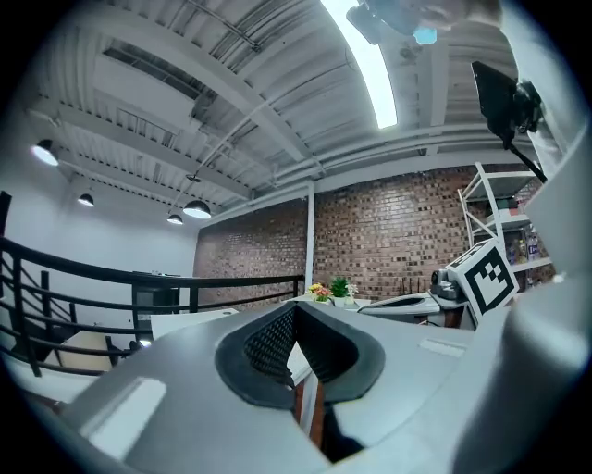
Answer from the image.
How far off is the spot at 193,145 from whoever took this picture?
Approximately 1.90 metres

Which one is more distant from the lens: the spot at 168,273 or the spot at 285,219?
The spot at 168,273

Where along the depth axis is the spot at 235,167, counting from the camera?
Approximately 2.61 metres

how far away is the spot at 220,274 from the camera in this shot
Approximately 3.77 metres

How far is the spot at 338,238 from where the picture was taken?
Approximately 2.01 metres

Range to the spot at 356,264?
Approximately 1.78 metres

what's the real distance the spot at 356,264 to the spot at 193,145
Approximately 3.29 metres

